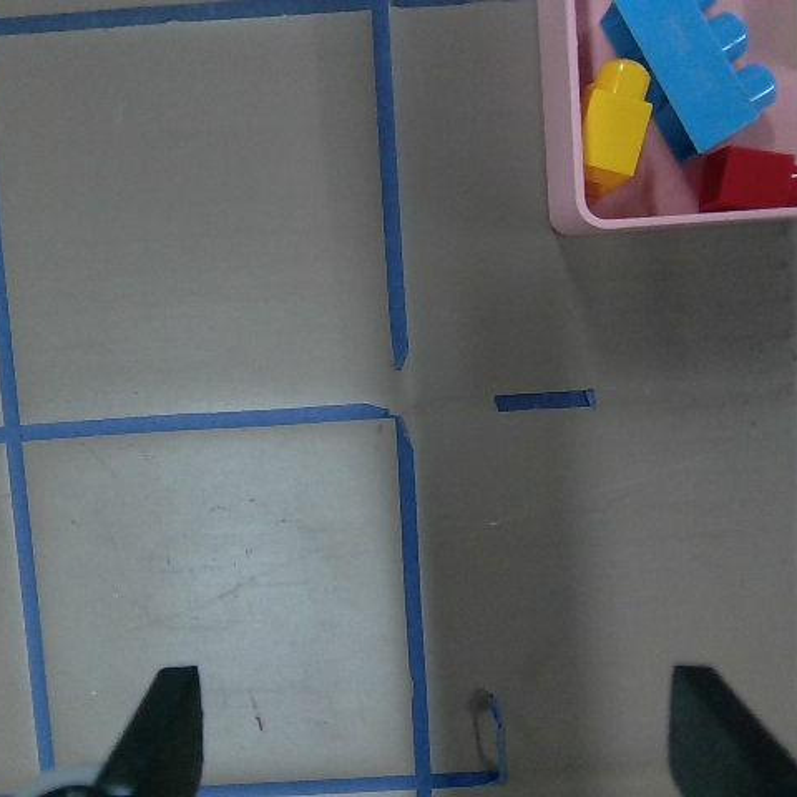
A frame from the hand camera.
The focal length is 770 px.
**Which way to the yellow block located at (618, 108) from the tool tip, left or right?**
right

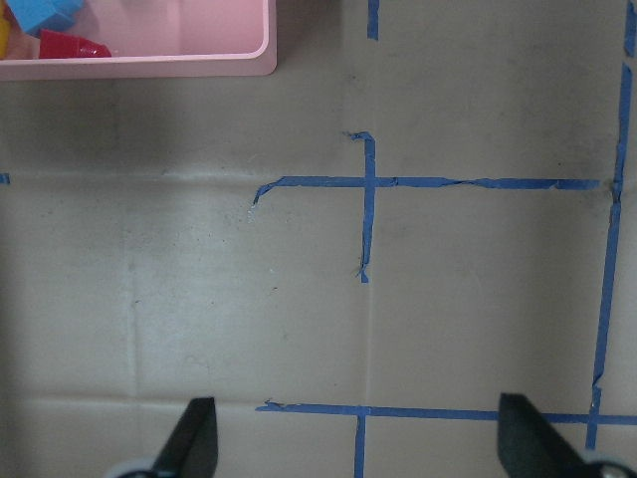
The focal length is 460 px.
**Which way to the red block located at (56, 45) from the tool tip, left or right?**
left

